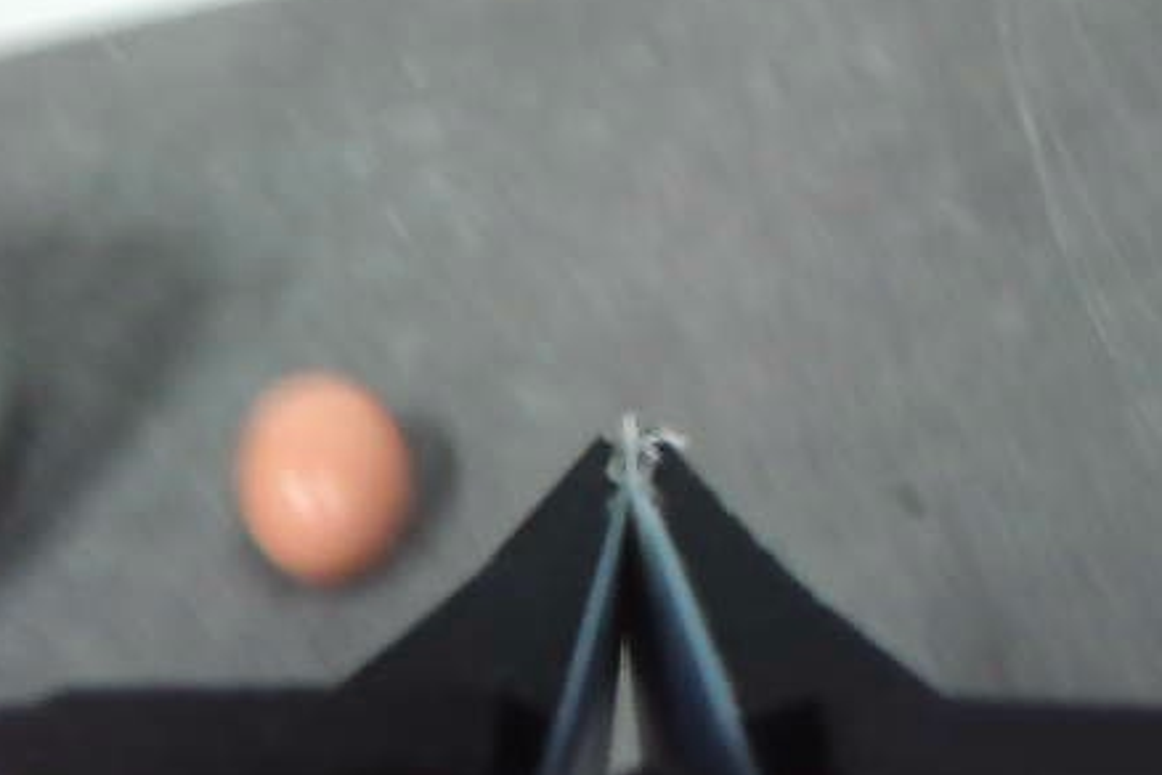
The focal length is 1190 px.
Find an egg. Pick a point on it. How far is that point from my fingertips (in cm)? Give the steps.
Where the fingertips would meet: at (640, 463), depth: about 13.4 cm
Egg: at (324, 479), depth: about 30.3 cm
Ahead = object depth - fingertip depth = 30.3 - 13.4 = 16.9 cm
Right of the fingertips: about -8.0 cm
Down from the fingertips: about 3.7 cm
Total distance = sqrt(ahead^2 + right^2 + down^2) = sqrt(16.9^2 + (-8.0)^2 + 3.7^2) = 19.1 cm
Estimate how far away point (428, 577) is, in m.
0.313
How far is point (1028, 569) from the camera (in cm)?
27.2
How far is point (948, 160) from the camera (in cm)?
42.0
